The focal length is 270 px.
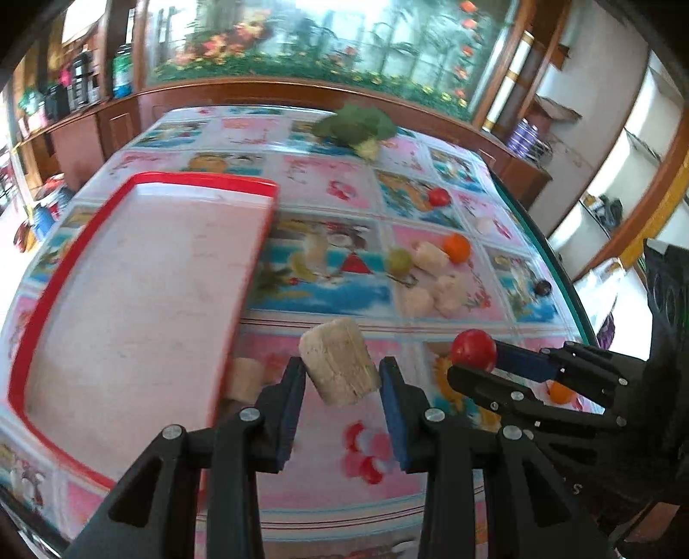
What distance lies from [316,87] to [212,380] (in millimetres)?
1217

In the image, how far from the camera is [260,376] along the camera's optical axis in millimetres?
155

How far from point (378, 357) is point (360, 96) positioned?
1.21 meters

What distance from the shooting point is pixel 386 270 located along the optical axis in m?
0.26

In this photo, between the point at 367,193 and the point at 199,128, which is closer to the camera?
the point at 367,193

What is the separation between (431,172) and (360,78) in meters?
0.91

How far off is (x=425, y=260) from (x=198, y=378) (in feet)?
0.73

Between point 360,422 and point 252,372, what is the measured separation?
8.0 centimetres

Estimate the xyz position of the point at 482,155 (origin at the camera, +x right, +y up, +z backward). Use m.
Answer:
(0.775, 0.771, -1.144)

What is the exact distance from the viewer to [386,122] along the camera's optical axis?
378 mm

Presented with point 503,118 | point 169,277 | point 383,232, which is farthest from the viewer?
point 503,118

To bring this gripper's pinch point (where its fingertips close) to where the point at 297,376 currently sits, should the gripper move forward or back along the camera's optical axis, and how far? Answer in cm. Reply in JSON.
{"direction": "back", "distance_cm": 3.1}

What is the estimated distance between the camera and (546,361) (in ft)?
0.41

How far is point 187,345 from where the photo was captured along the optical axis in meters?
0.16

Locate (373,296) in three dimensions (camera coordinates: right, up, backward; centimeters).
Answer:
(2.9, 0.0, -23.2)

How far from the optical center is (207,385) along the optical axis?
0.15m

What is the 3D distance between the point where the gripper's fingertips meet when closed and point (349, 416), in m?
0.06

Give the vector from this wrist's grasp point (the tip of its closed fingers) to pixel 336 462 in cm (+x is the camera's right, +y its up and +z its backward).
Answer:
(-0.3, -7.2, -1.6)

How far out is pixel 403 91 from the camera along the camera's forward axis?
3.196ft

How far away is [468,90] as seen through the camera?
37.68 inches

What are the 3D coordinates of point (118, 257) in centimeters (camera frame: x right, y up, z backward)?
(-21.6, 3.7, -18.7)

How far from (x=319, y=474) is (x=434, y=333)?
151 millimetres

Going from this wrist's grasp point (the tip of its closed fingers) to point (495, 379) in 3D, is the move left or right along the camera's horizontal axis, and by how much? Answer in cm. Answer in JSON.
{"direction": "right", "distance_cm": 8.5}

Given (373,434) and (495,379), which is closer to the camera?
(495,379)

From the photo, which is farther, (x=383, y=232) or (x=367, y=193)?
(x=367, y=193)

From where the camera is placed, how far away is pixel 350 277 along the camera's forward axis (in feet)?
0.78

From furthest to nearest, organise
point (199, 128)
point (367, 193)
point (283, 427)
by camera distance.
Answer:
point (199, 128), point (367, 193), point (283, 427)
